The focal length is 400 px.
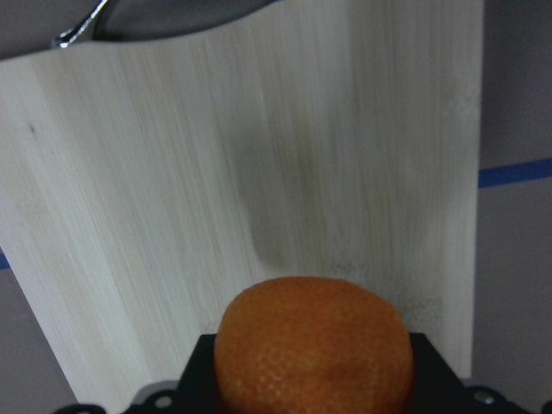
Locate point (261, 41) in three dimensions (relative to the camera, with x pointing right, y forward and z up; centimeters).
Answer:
(-0.8, 17.8, 7.4)

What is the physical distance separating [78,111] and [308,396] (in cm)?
15.9

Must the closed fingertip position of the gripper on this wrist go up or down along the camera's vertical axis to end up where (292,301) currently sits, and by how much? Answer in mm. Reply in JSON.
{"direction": "up", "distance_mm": 27}

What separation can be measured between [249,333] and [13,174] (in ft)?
0.496

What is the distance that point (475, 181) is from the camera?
204 mm

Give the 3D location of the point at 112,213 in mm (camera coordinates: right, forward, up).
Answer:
(-85, 203, -4)

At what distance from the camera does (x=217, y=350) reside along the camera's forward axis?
0.131 metres

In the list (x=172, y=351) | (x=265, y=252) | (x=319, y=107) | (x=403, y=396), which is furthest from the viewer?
(x=172, y=351)

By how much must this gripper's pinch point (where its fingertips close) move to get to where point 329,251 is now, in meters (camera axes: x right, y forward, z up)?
(0.015, 0.052, 0.034)

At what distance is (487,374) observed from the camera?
0.262 m

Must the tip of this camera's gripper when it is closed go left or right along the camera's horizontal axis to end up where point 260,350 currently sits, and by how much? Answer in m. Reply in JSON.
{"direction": "left", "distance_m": 0.018}

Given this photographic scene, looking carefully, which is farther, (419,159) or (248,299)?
(419,159)

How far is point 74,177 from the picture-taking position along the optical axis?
19.6 cm

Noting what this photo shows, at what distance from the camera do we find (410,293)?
0.743 ft

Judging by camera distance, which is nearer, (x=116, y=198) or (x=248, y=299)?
(x=248, y=299)

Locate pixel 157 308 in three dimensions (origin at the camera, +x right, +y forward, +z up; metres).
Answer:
(-0.069, 0.223, -0.057)

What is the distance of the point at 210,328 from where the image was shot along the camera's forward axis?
0.751 feet

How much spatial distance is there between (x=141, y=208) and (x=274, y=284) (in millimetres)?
93

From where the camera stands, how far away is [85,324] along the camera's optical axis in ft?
0.759

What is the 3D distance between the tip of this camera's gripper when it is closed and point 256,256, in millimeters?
66

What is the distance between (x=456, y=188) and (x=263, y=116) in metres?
0.105

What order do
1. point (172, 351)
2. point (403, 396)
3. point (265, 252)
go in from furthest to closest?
1. point (172, 351)
2. point (265, 252)
3. point (403, 396)

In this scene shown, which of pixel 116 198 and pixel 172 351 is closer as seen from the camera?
pixel 116 198

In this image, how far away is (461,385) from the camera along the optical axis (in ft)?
0.372

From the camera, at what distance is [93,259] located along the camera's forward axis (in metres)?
0.214

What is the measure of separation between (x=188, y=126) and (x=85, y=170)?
0.182ft

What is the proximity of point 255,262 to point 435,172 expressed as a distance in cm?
10.4
